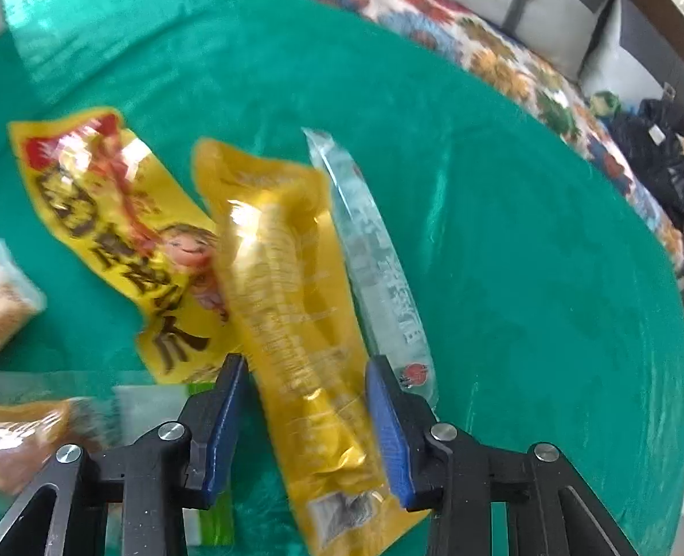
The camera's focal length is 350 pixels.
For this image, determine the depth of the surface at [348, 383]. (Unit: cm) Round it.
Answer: ~11 centimetres
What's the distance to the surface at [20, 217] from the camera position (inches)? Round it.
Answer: ~4 inches
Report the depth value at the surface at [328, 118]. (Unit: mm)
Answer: ~196 millimetres
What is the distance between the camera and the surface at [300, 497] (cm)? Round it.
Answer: ~10 centimetres
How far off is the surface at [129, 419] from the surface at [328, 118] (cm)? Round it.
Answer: ~19 centimetres
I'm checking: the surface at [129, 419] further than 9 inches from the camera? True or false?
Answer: false
